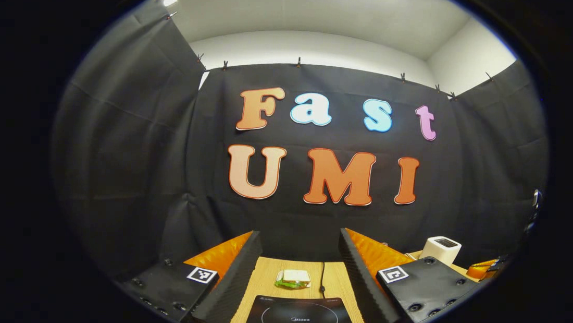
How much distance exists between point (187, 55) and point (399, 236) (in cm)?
178.5

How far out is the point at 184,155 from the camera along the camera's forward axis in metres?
0.858

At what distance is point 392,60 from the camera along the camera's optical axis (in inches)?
43.37

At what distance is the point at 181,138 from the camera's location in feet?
2.722

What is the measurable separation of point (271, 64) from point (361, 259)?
1190mm

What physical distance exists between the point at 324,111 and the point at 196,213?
3.259 feet

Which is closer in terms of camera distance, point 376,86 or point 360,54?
point 376,86

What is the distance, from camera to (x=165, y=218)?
65.7 cm

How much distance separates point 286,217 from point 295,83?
2.859 feet

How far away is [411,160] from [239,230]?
1.066 metres

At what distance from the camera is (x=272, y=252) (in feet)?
2.679

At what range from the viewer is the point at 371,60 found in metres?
1.123

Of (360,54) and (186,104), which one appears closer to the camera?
(186,104)

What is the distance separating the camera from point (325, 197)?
80.9 cm

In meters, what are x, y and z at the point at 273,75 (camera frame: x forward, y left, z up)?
(0.927, 0.089, 0.613)

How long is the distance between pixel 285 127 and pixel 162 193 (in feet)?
2.527

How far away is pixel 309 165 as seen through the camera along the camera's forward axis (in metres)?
0.831

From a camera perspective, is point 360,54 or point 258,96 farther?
point 360,54

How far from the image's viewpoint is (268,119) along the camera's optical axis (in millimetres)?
879

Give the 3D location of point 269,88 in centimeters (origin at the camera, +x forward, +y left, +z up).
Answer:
(91.8, 10.9, 50.0)

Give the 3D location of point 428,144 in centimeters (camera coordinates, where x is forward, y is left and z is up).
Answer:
(74.8, -87.9, 11.1)
